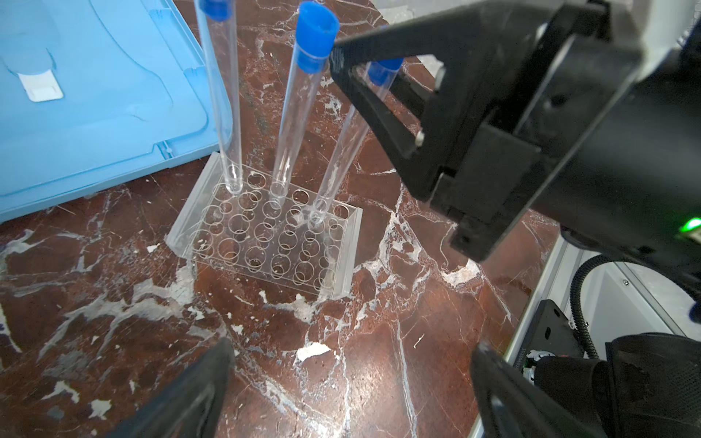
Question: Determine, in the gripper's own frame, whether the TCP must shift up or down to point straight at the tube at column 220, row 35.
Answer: up

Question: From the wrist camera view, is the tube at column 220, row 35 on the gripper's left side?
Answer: yes

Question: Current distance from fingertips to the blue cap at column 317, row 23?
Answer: 121 millimetres

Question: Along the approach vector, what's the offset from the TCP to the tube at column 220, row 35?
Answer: 65 millimetres

